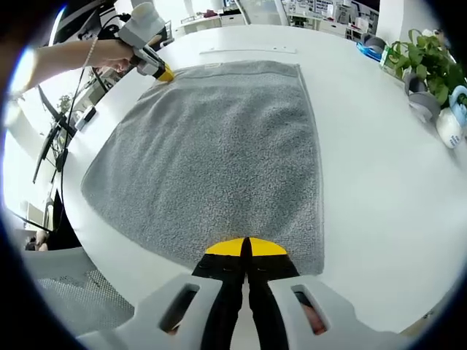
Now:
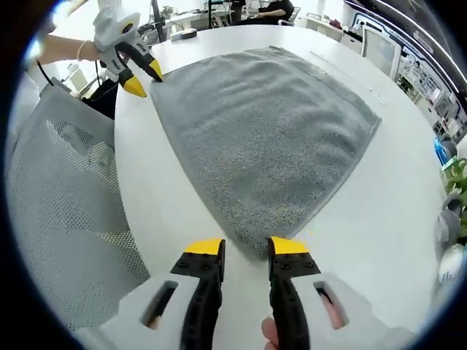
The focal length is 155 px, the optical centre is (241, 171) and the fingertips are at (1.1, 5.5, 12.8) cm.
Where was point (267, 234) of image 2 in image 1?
[298, 255]
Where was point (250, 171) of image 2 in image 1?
[237, 220]
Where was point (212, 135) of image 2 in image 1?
[173, 215]
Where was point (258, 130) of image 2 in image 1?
[208, 172]
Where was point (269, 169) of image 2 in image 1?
[250, 203]
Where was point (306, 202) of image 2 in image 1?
[306, 200]
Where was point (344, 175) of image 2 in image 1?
[315, 143]
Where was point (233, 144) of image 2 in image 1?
[199, 207]
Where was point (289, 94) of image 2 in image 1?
[206, 111]
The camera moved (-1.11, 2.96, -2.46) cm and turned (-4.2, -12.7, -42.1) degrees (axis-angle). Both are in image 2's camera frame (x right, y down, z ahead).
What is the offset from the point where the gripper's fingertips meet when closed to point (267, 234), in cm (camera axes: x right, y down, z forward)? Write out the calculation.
Same point in image 1: (298, 255)
Lens distortion: too large to triangulate
Depth by eye: about 13.0 cm
Right of the camera: about 2.4 cm
Down from the camera: about 5.7 cm
Offset = (right, down, depth) - fingertips = (2.4, 5.7, 13.0) - (1.1, 5.5, 12.8) = (1.3, 0.2, 0.2) cm
Would closing now pinch that exact spot? yes
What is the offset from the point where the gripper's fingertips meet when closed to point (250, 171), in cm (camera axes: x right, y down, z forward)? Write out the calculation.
Same point in image 1: (237, 220)
Lens distortion: small
With the camera's turn undone = (237, 220) rotated by (4.2, 12.7, 42.1) degrees = (241, 206)
Shift in y = 206 - 171 = 35 px
Pixels from centre = 206 - 171 = 35 px
Depth = (focal length * move down - pixels from centre * move ahead) / shift = (155 * 2.96 - 35 * (-2.46)) / 35 = (458.8 - (-86.1)) / 35 = 544.9 / 35 = 15.6 cm
Right of the camera = (x - centre x) * depth / focal length = (250 - 241) * 15.6 / 155 = 0.9 cm
Down from the camera = (y - centre y) * depth / focal length = (171 - 171) * 15.6 / 155 = 0.0 cm
Offset = (right, down, depth) - fingertips = (0.9, 0.0, 15.6) - (1.1, 5.5, 12.8) = (-0.2, -5.5, 2.8) cm
Would closing now pinch that exact spot? no
